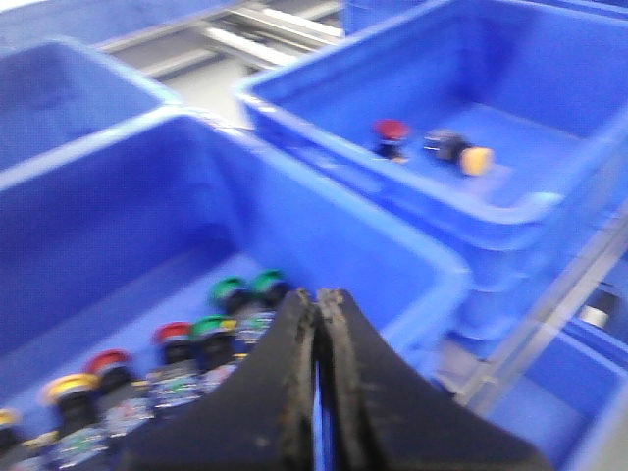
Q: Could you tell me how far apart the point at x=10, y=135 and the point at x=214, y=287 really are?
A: 380 millimetres
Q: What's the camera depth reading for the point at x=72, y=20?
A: 1111 millimetres
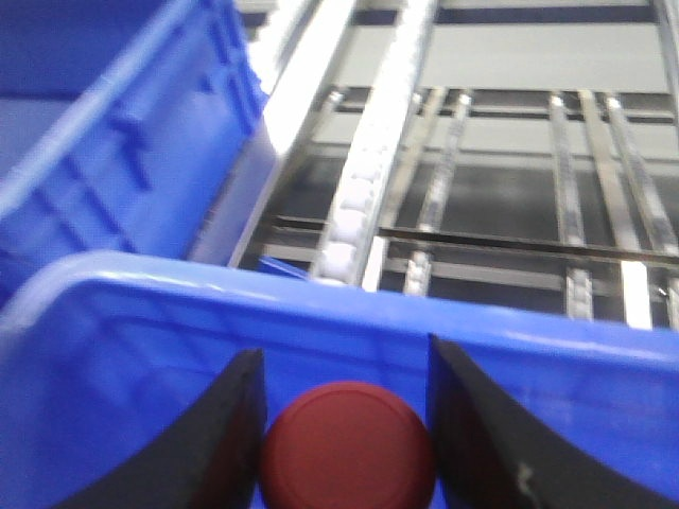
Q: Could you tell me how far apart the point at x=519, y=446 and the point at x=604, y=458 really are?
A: 158 millimetres
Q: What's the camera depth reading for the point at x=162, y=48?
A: 342 millimetres
